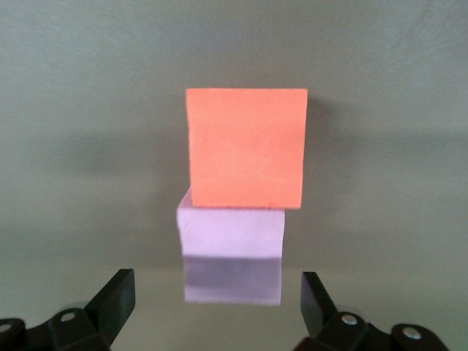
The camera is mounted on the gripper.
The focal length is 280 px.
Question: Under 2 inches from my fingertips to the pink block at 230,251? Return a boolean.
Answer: True

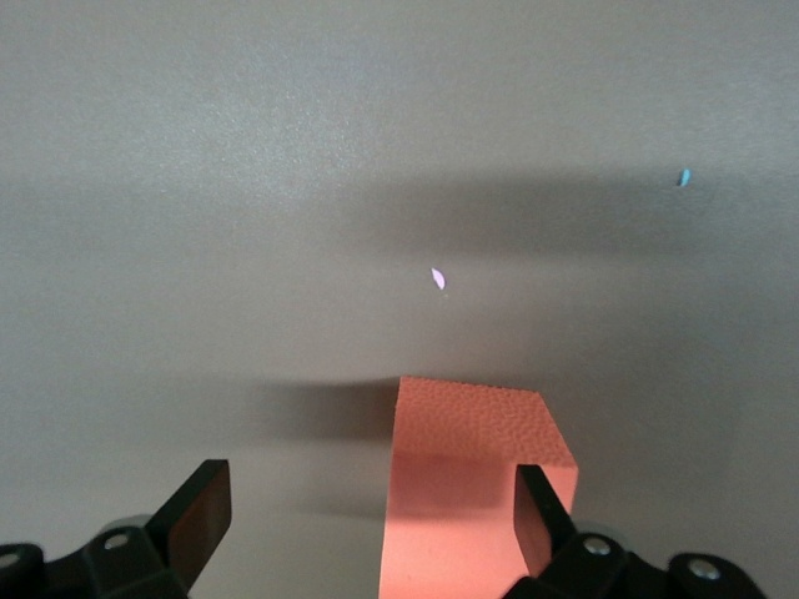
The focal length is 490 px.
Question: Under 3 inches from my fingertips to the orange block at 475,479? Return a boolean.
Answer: True

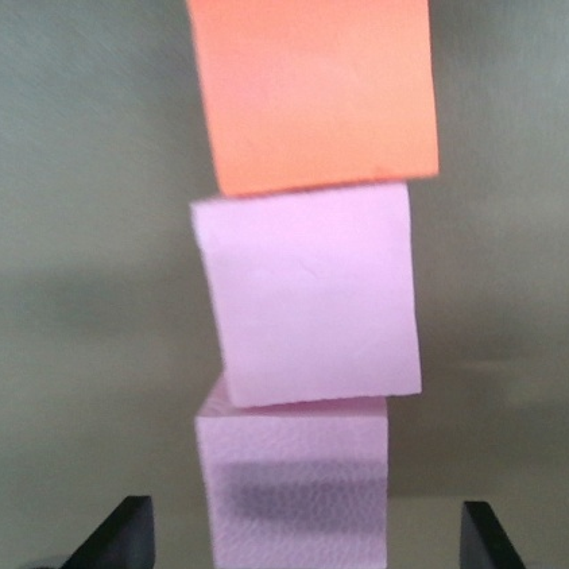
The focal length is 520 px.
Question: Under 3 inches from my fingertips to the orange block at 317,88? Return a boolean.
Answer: False

